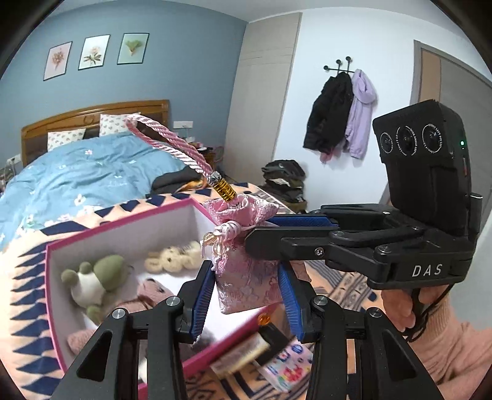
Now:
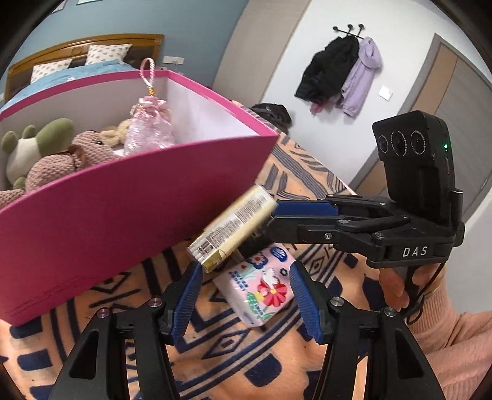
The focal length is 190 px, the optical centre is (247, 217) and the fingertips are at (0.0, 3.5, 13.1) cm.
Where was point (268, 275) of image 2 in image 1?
[290, 364]
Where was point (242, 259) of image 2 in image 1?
[273, 357]
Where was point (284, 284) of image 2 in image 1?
[301, 367]
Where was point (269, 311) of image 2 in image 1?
[291, 384]
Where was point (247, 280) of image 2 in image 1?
[277, 370]
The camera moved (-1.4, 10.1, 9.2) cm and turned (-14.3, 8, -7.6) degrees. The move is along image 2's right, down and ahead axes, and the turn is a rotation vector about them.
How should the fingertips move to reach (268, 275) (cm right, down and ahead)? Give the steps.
In image 1: (290, 364)
Lens distortion: too large to triangulate
Depth by eye ≈ 15.5 cm
Right of the camera ≈ 1.8 cm
Down from the camera ≈ 5.0 cm
From the fingertips = (right, down, depth) − fingertips = (1.8, 5.0, 15.5) − (0.0, 3.5, 13.1) = (1.8, 1.5, 2.4) cm
Between the fingers? no
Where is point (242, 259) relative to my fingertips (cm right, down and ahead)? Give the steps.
In image 1: (273, 357)
Lens distortion: too large to triangulate
Depth by eye ≈ 17.1 cm
Right of the camera = (x − centre x) × depth / focal length = (242 − 247) × 17.1 / 190 = -0.5 cm
Down from the camera = (y − centre y) × depth / focal length = (259 − 217) × 17.1 / 190 = 3.8 cm
From the fingertips = (right, down, depth) − fingertips = (-0.5, 3.8, 17.1) − (0.0, 3.5, 13.1) = (-0.5, 0.3, 4.0) cm
Between the fingers? no
